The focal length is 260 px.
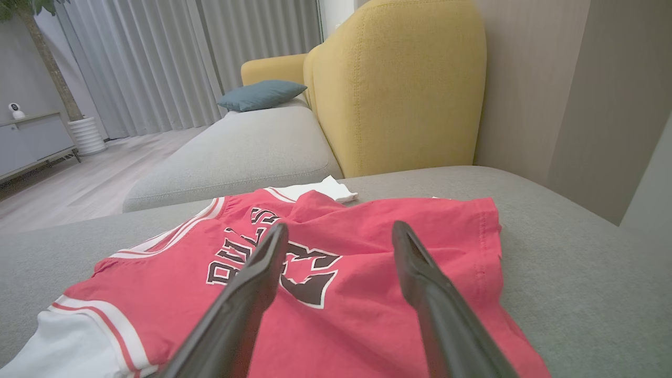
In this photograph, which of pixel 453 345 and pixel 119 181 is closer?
pixel 453 345

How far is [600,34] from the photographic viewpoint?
35.3 centimetres

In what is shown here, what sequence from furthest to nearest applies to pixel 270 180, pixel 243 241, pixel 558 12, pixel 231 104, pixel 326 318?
pixel 231 104 → pixel 270 180 → pixel 558 12 → pixel 243 241 → pixel 326 318

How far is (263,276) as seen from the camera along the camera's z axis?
8.2 centimetres

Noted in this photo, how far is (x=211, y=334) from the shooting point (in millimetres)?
62

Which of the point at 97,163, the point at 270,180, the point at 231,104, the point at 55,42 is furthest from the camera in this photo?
the point at 55,42

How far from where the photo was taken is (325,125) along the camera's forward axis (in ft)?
3.29

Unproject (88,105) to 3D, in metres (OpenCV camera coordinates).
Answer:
(-3.021, -1.272, 3.015)

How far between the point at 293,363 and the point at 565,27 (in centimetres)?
57.8

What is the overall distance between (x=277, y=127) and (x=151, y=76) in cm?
326.5

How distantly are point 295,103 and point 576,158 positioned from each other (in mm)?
1575

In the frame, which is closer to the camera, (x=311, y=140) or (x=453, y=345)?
(x=453, y=345)

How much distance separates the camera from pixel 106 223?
1.320 ft

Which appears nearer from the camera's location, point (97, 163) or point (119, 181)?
point (119, 181)

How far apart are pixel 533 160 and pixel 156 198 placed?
81.1 centimetres

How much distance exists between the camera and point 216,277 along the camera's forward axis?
243 mm

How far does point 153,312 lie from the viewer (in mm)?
217

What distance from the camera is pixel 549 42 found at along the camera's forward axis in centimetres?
40.5

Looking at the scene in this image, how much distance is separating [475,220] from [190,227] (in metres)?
0.32

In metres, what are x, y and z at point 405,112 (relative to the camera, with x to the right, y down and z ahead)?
(0.141, -0.201, 0.532)

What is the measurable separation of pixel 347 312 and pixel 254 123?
3.622 ft

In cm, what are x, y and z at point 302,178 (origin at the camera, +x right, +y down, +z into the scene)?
(-8.4, -7.7, 63.4)

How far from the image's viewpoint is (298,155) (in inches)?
27.09
